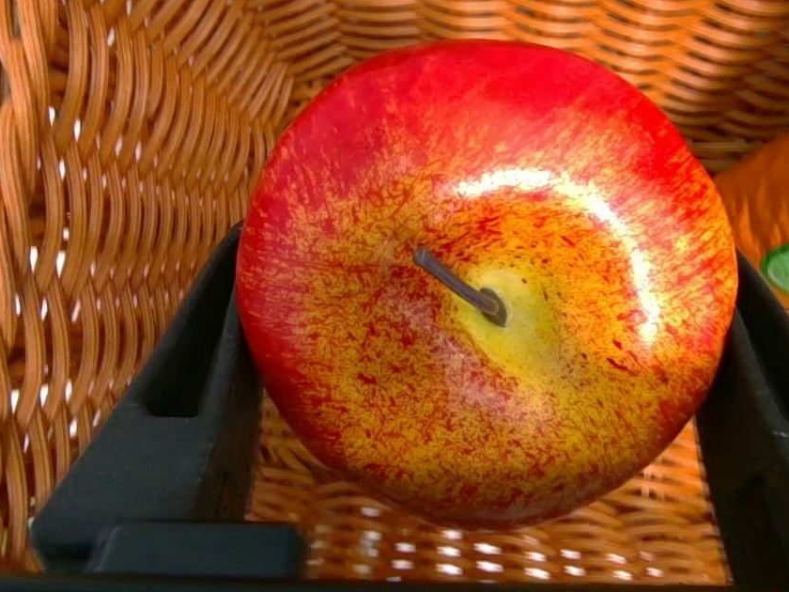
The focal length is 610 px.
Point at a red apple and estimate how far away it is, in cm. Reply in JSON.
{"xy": [477, 156], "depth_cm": 8.0}
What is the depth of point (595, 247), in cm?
8.2
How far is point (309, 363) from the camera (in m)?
0.088
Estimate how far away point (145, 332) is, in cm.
14.6
